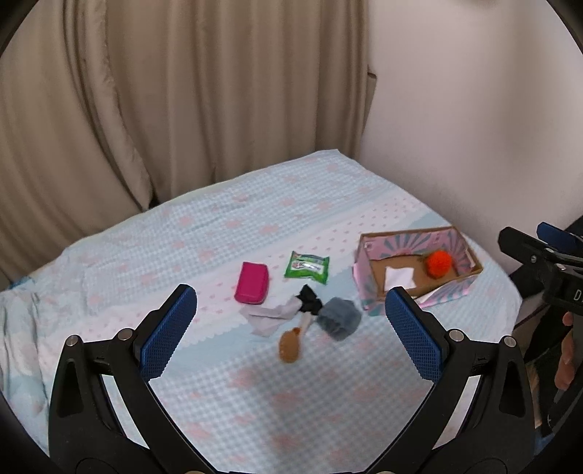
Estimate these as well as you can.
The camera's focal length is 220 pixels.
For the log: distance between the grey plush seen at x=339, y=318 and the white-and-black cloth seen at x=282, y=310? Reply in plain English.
Around 12.9 cm, point to point.
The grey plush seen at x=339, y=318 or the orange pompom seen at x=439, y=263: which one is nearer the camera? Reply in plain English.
That's the grey plush.
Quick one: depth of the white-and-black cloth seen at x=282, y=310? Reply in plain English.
Its depth is about 46.8 cm.
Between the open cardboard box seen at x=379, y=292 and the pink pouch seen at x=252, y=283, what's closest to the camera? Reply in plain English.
I'd say the open cardboard box.
